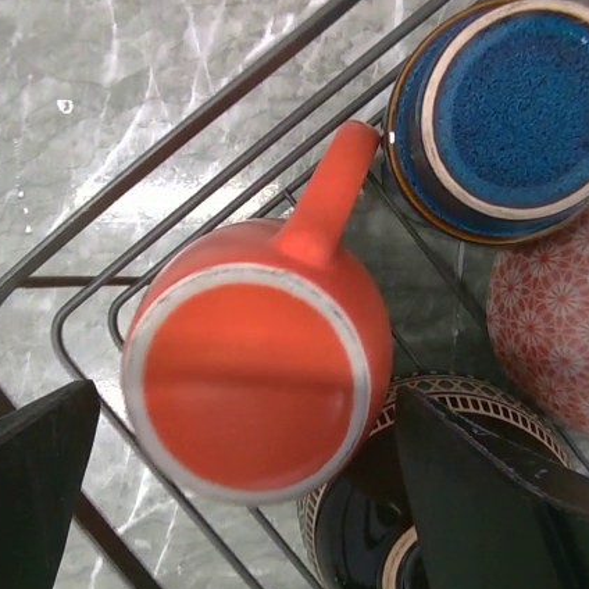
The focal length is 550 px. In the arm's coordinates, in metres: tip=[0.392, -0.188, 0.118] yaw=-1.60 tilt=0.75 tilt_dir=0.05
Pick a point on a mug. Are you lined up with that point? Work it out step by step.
Mug: pixel (257, 350)
Where the gripper would land if lowered vertically: (244, 397)
Error right in the picture ≈ 0.005 m
Error up in the picture ≈ 0.018 m
Picture right, in the arm's axes = (cos(yaw), sin(yaw)) = (cos(-1.60), sin(-1.60)) = (-0.029, -1.000)
Picture up, in the arm's axes = (-sin(yaw), cos(yaw)) = (1.000, -0.029)
Move = error right × picture right + error up × picture up = 0.005 × (-0.029, -1.000) + 0.018 × (1.000, -0.029) = (0.018, -0.006) m
Goal = tip + move = (0.392, -0.188) + (0.018, -0.006) = (0.410, -0.194) m
Length of the move = √(0.018² + (-0.006)²) = 0.019 m
Lined up (within 0.02 m)? 0.019 < 0.02, so yes
